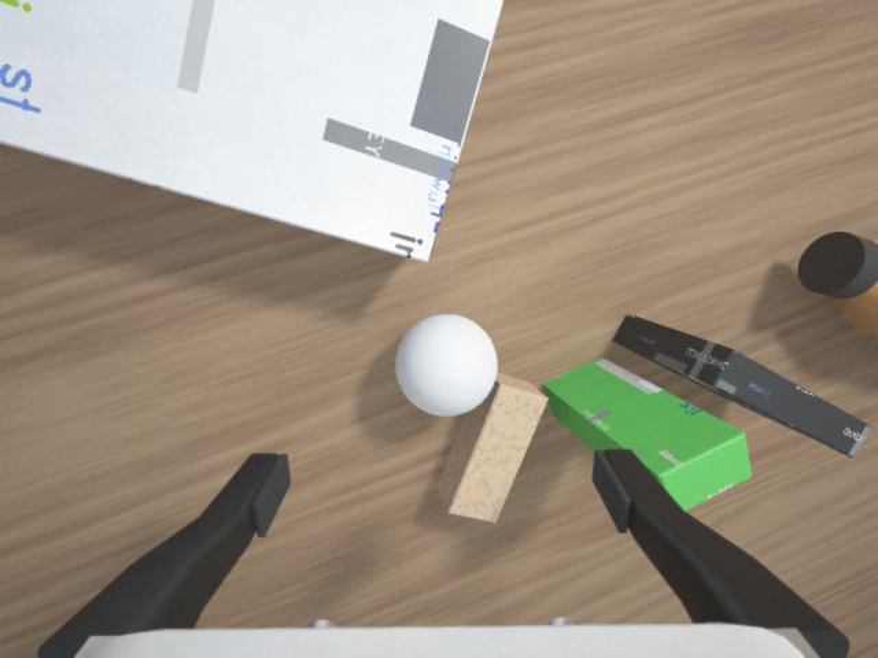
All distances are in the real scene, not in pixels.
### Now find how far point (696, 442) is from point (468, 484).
10cm

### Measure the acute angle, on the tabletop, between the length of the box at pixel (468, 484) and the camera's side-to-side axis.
69 degrees

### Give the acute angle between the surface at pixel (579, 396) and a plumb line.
0 degrees

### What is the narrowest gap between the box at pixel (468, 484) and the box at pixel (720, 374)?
5cm

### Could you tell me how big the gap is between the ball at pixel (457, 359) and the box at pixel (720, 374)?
7cm

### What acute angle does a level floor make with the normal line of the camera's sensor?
71 degrees

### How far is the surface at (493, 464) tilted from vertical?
90 degrees

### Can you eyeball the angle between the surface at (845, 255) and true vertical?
0 degrees

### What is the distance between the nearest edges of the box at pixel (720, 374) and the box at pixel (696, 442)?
1cm

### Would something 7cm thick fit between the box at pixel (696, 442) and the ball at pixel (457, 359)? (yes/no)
no

